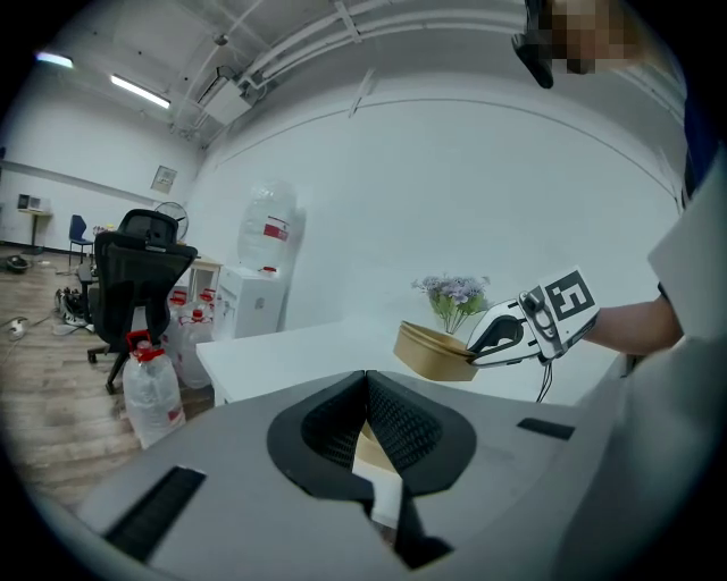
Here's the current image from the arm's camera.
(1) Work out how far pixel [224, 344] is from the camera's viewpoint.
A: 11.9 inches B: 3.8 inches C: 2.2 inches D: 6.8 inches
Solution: A
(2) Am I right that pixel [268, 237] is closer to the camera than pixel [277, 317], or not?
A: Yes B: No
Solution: A
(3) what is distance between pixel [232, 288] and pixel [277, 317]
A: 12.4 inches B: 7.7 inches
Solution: A
